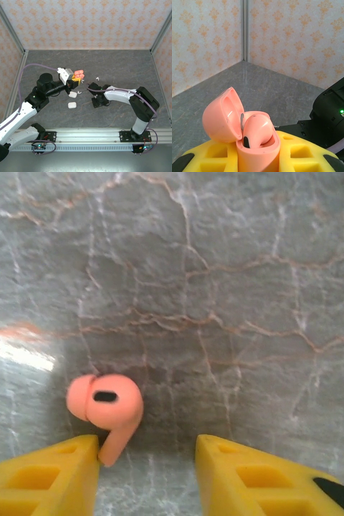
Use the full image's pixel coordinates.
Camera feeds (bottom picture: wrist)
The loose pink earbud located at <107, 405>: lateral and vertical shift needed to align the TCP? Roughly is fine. 0 inches left, 1 inch up
